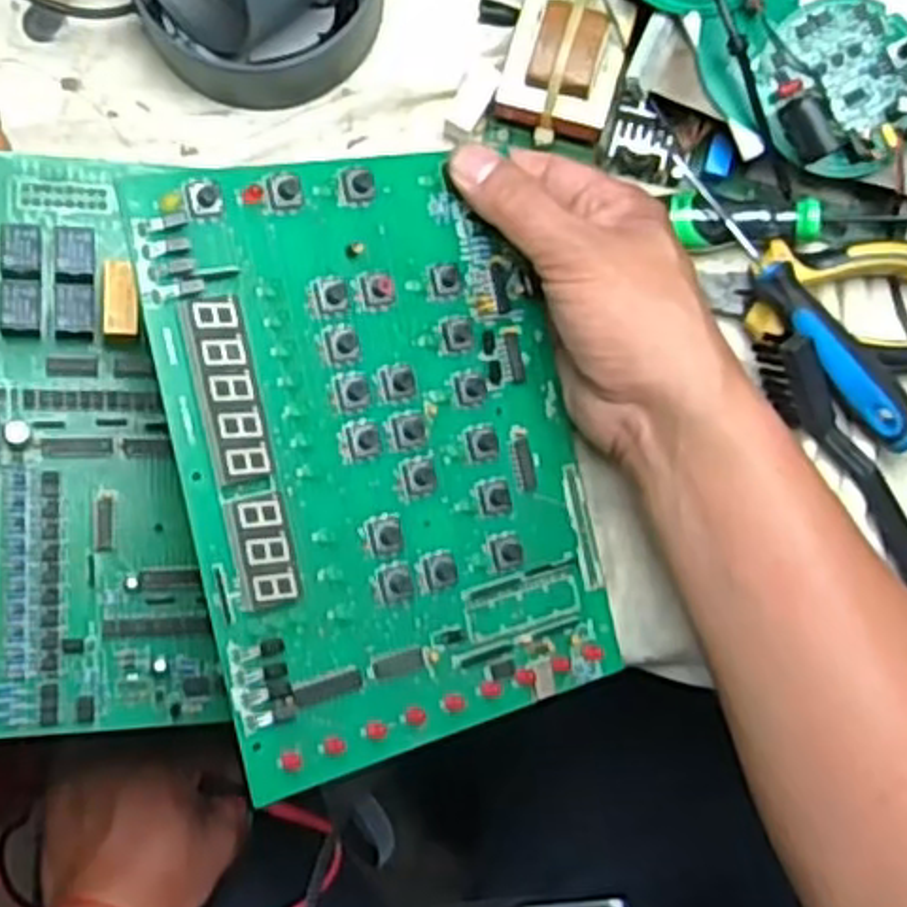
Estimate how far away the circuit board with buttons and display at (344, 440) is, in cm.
40.8
